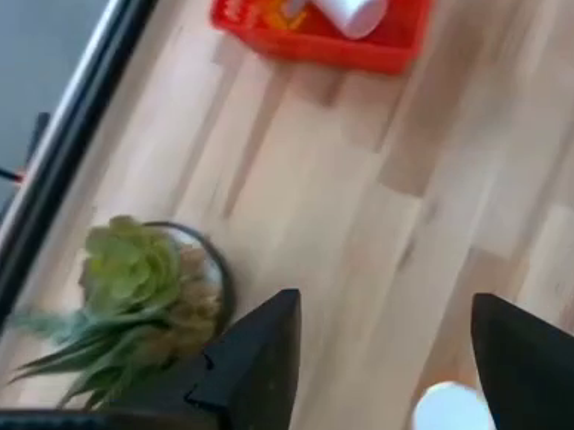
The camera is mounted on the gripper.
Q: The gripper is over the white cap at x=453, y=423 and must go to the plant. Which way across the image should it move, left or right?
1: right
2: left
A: 2: left
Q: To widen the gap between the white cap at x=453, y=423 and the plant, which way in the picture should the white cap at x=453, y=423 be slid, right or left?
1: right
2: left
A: 1: right
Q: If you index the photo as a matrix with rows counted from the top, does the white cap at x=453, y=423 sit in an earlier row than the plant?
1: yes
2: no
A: 2: no
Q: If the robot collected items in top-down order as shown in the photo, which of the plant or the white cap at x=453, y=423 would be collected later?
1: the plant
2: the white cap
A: 2: the white cap
